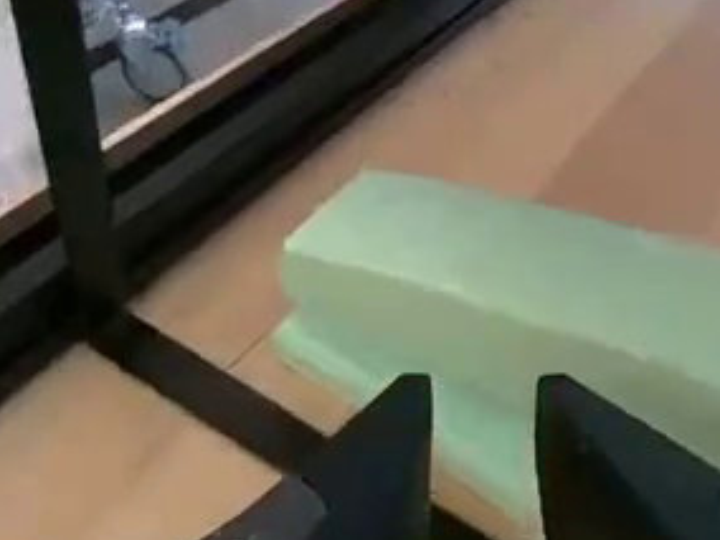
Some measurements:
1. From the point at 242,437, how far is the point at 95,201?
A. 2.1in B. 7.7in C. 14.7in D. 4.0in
A. 2.1in
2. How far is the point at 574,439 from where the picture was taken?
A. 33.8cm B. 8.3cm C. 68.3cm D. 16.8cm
B. 8.3cm
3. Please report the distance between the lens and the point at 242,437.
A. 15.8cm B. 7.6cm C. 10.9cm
A. 15.8cm
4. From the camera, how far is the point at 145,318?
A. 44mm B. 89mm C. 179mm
C. 179mm
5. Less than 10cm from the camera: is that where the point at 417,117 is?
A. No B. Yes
A. No
